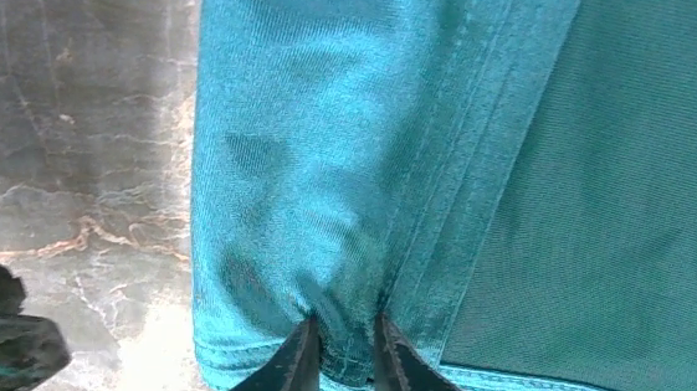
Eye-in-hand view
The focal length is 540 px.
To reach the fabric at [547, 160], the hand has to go right.
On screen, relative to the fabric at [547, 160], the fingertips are lower.
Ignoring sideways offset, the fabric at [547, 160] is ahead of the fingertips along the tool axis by 1.7 cm.
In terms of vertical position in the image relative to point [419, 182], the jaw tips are further down.
